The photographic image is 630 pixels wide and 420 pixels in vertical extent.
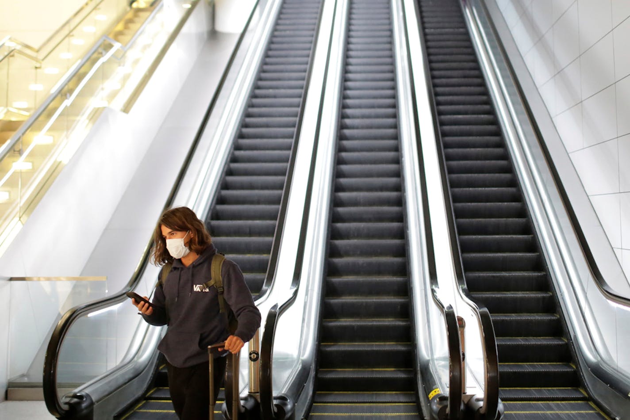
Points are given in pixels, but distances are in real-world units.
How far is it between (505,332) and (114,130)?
15.7 ft

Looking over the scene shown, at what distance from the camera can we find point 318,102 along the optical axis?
8086 millimetres

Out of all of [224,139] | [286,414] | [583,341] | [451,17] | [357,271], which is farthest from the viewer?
[451,17]

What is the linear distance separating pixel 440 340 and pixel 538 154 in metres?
2.91

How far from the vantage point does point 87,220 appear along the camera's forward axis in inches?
231

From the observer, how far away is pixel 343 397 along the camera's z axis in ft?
14.1

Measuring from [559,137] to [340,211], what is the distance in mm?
2535

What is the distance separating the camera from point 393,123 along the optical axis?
26.7 ft

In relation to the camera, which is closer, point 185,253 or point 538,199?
point 185,253

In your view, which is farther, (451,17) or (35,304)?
(451,17)

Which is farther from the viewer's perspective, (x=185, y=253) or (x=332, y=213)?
(x=332, y=213)

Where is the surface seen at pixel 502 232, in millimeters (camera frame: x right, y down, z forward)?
(2015, 245, 6027)

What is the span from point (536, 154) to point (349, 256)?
2286mm

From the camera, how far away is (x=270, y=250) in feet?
19.8

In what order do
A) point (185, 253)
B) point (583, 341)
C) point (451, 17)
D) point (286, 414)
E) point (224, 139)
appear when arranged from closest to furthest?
1. point (185, 253)
2. point (286, 414)
3. point (583, 341)
4. point (224, 139)
5. point (451, 17)

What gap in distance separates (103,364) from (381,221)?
11.7ft

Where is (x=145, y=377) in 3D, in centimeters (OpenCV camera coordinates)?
(-128, 126, 423)

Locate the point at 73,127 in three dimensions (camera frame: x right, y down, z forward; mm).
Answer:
(-2548, -870, 5906)

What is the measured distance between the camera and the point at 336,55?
940 centimetres

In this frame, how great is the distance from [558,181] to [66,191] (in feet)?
15.4

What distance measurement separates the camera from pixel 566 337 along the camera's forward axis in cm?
464

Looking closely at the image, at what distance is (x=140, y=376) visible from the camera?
4.14 metres

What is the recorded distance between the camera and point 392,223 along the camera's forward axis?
20.6ft
